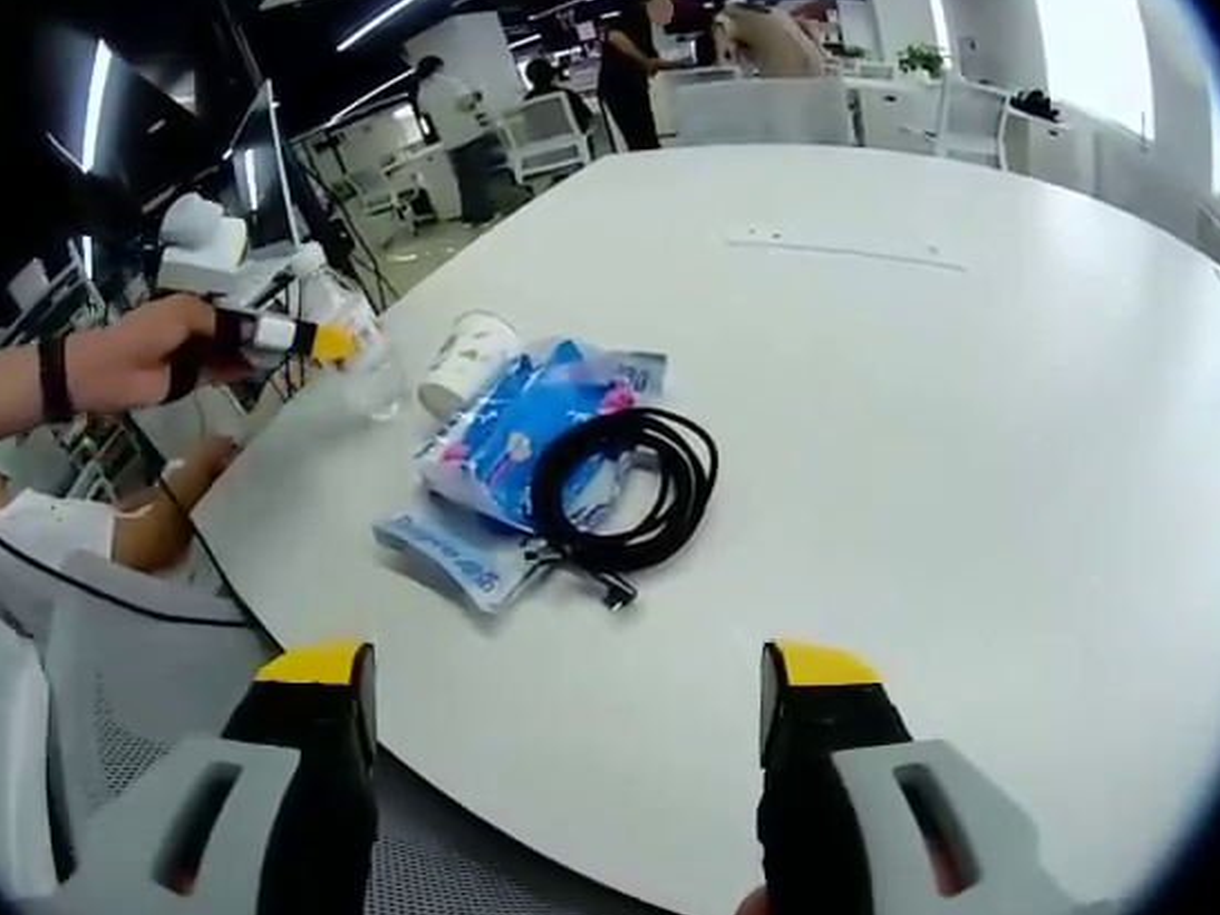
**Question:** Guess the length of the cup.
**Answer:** 0.094 m

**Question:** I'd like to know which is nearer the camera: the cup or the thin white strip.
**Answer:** the cup

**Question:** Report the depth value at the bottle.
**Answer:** 0.390 m

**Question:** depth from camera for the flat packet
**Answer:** 0.260 m

